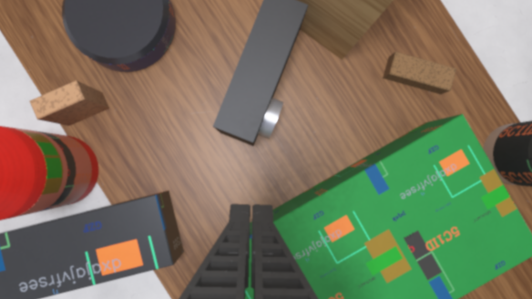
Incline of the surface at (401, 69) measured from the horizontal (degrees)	0
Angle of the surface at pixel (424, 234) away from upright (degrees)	90
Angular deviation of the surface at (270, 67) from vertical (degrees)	90
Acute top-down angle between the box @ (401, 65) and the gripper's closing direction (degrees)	14
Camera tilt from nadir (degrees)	3
